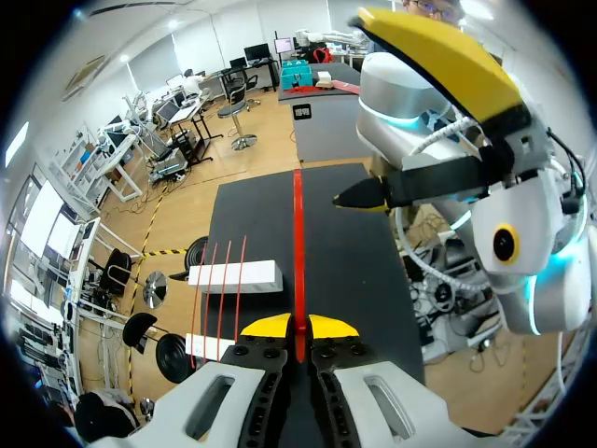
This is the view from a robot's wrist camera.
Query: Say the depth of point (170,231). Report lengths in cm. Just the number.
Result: 179
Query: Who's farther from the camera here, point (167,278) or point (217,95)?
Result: point (217,95)
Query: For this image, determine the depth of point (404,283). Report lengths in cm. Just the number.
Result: 56
